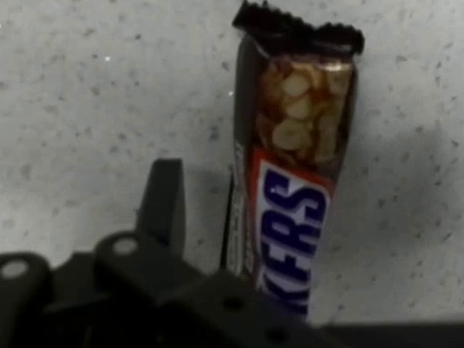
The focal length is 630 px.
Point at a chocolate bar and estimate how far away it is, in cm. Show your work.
Pixel: (295, 57)
Endpoints: (233, 151), (339, 167)
Size in pixels = sqrt((339 - 233)^2 + (167 - 151)^2) = 107 px
Physical size ≈ 2.8 cm
Distance = focal length * physical size / size in pixels = 630 * 2.8 / 107 = 16.5 cm
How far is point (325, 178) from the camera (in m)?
0.159
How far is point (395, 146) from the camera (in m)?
0.188
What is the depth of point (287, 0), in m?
0.167
